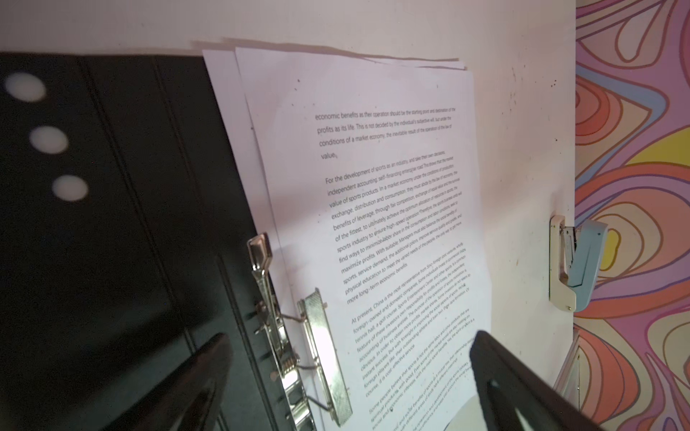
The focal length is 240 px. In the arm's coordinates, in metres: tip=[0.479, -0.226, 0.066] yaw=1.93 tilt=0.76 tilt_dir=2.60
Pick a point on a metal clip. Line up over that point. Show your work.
Metal clip: pixel (321, 336)
Where the gripper would land: (294, 311)
Error right in the picture ≈ 0.016 m
Error up in the picture ≈ -0.019 m
Picture right, in the arm's axes = (cos(yaw), sin(yaw)) = (cos(1.93), sin(1.93)) = (-0.352, 0.936)
Picture up, in the arm's axes = (-sin(yaw), cos(yaw)) = (-0.936, -0.352)
Move = error right × picture right + error up × picture up = 0.016 × (-0.352, 0.936) + (-0.019) × (-0.936, -0.352) = (0.012, 0.022) m
Target = tip + move = (0.479, -0.226) + (0.012, 0.022) = (0.491, -0.204) m
Length of the move = √(0.012² + 0.022²) = 0.025 m
Lined up before moving (within 0.02 m)? 0.025 ≥ 0.02, so no
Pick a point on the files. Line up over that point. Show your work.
Files: pixel (373, 187)
Where the gripper would land: (294, 311)
Error right in the picture ≈ 0.056 m
Error up in the picture ≈ 0.064 m
Picture right, in the arm's axes = (cos(yaw), sin(yaw)) = (cos(1.93), sin(1.93)) = (-0.352, 0.936)
Picture up, in the arm's axes = (-sin(yaw), cos(yaw)) = (-0.936, -0.352)
Move = error right × picture right + error up × picture up = 0.056 × (-0.352, 0.936) + 0.064 × (-0.936, -0.352) = (-0.080, 0.030) m
Target = tip + move = (0.479, -0.226) + (-0.080, 0.030) = (0.399, -0.196) m
Length of the move = √((-0.080)² + 0.030²) = 0.085 m
Lined up before moving (within 0.02 m)? 0.085 ≥ 0.02, so no
